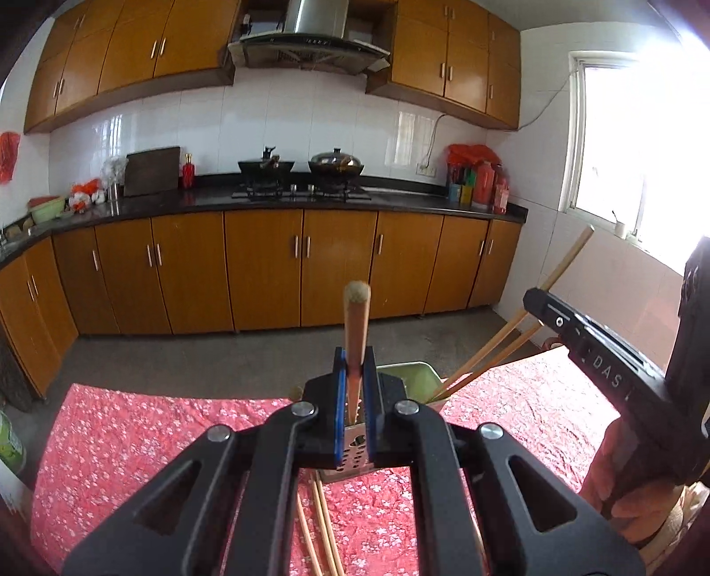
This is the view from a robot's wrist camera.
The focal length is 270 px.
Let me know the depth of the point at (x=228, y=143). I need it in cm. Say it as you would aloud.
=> one hundred forty-two centimetres
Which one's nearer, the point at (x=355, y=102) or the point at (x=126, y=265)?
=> the point at (x=126, y=265)
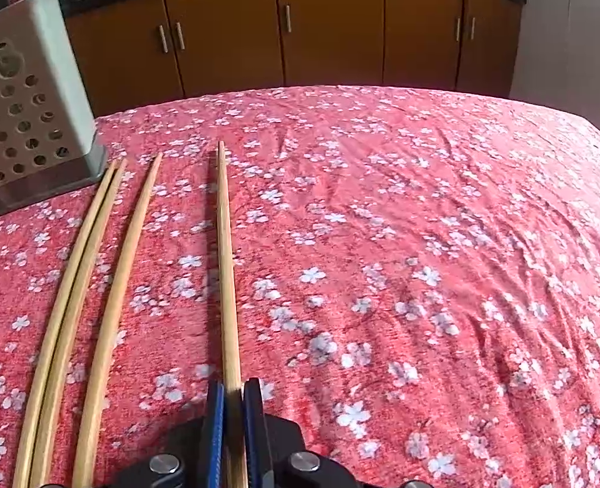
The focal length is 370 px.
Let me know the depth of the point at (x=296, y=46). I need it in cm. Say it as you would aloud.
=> one hundred twenty-five centimetres
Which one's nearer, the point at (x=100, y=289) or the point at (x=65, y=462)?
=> the point at (x=65, y=462)
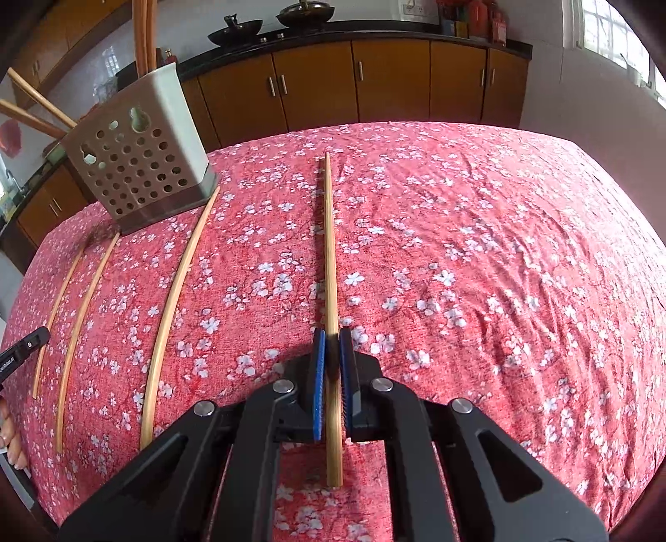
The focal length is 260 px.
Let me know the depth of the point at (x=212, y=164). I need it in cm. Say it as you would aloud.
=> twenty-eight centimetres
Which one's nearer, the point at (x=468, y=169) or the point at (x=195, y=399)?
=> the point at (x=195, y=399)
